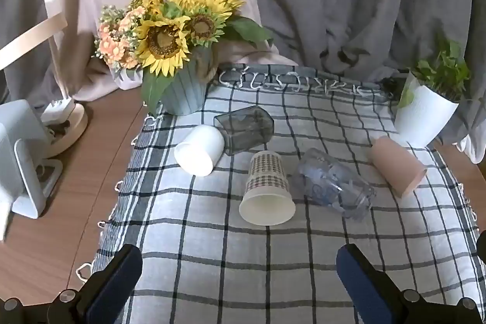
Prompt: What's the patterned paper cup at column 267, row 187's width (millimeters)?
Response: I'd put it at 64 mm.

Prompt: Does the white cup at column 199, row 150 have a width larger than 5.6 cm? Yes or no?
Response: yes

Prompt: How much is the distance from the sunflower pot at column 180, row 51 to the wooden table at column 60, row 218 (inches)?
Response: ~13.9 in

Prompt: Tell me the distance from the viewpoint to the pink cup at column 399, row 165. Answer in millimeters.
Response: 348 mm.

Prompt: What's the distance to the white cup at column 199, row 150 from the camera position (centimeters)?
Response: 35.6 cm or so.

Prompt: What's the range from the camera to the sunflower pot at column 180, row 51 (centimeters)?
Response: 30.4 cm from the camera.

